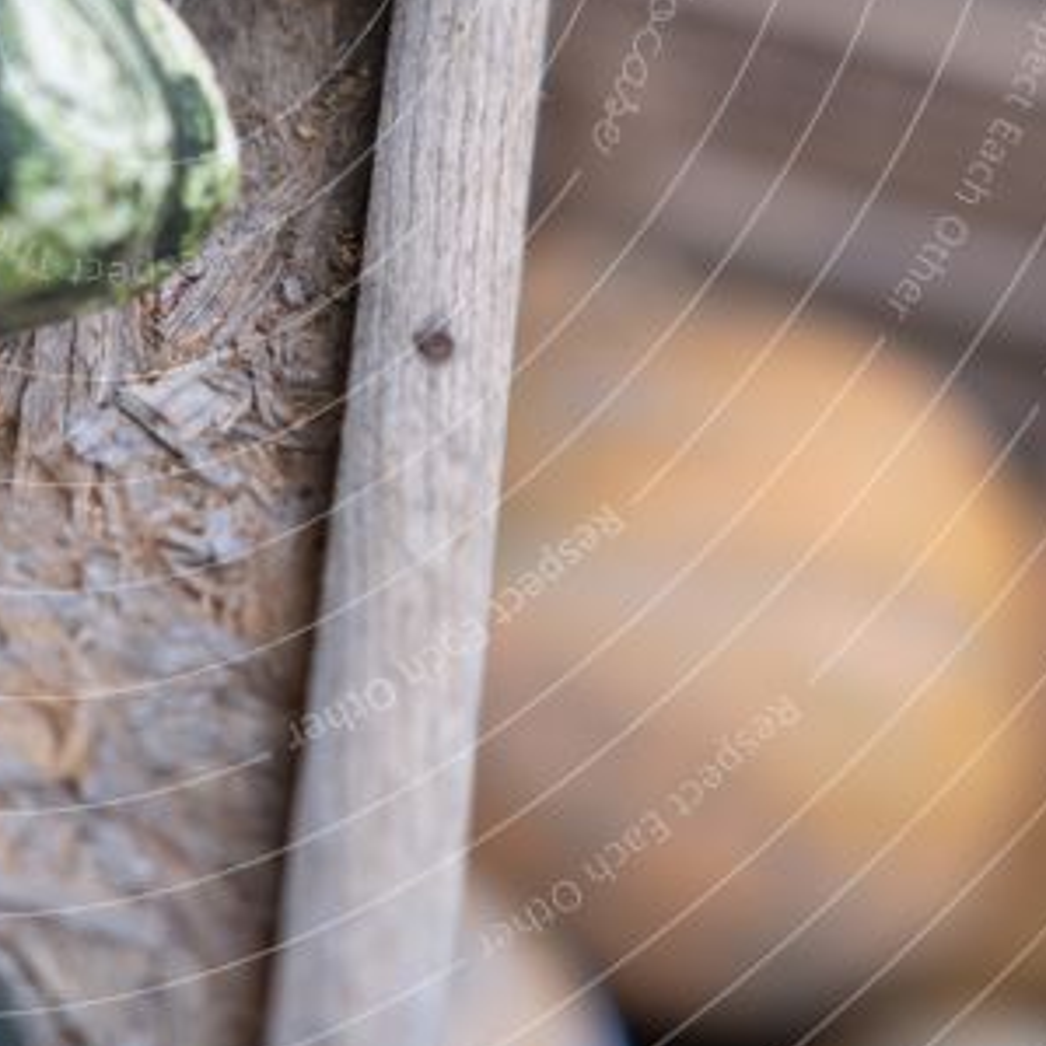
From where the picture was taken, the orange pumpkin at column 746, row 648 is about 29.7 inches away.
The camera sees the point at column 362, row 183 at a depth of 22.5 inches.
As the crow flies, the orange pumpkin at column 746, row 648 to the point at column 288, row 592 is 9.0 inches.
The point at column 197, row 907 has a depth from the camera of 20.8 inches.
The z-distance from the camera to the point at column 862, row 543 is 30.6 inches.
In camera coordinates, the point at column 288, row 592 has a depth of 21.5 inches.
